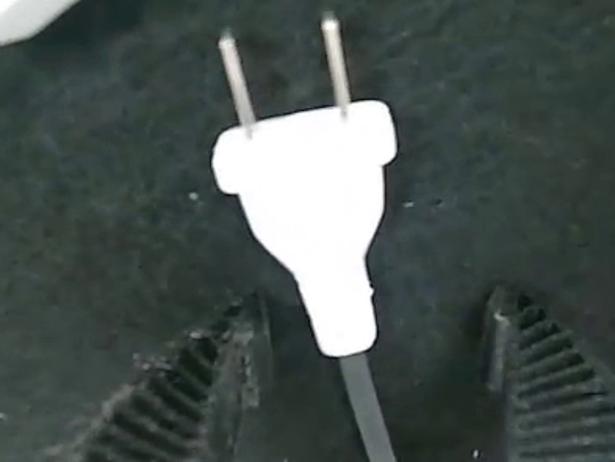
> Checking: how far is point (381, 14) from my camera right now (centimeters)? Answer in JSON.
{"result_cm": 9.7}
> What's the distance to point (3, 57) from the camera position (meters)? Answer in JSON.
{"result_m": 0.099}
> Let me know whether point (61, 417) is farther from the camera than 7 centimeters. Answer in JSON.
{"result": true}
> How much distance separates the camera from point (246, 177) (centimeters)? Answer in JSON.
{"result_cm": 9.8}
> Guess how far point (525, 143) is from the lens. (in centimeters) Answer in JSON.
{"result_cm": 10.5}
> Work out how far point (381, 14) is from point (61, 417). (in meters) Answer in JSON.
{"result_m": 0.087}
